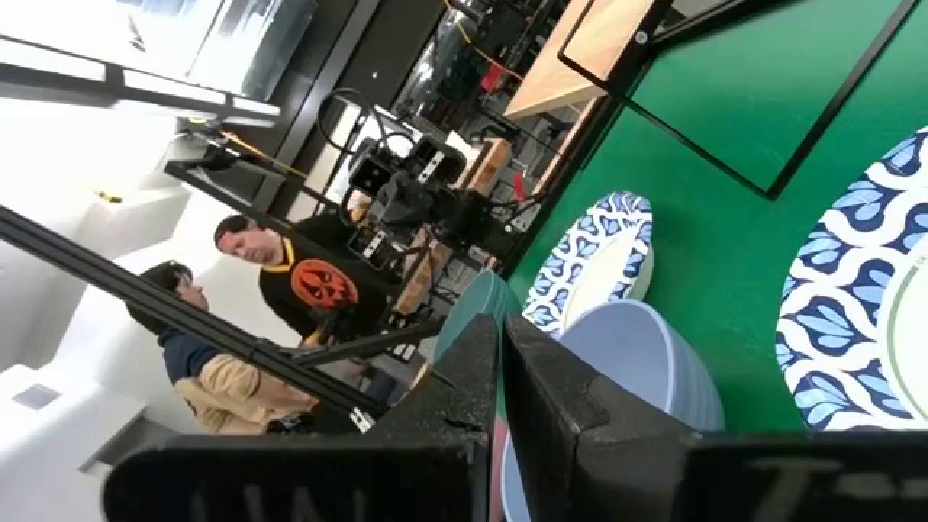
The gap from the gripper tips to the blue-patterned bowl at (851, 261) is around 19.4 centimeters.
